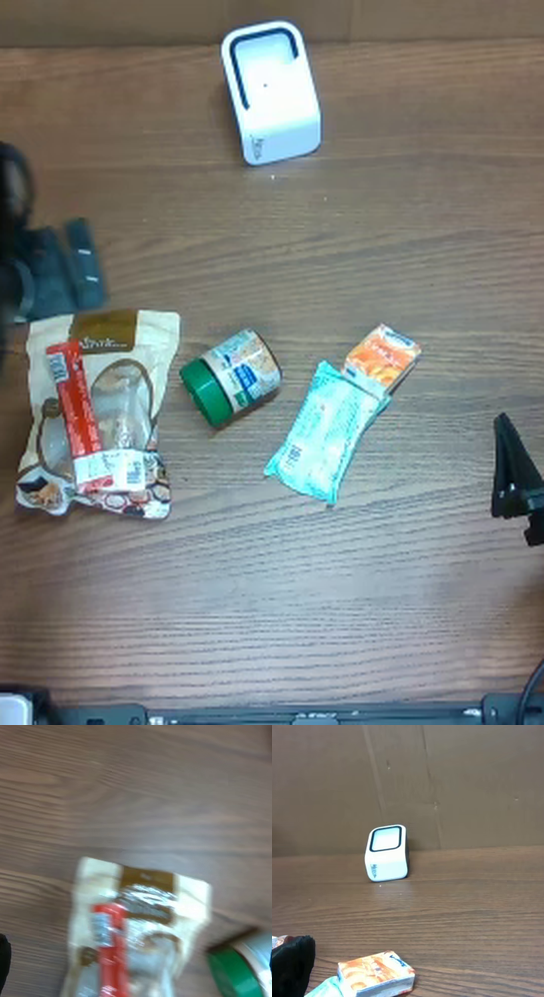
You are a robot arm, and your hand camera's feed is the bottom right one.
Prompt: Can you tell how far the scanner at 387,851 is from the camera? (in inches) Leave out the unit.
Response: 20.5

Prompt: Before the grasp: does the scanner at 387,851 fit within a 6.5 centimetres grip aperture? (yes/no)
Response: No.

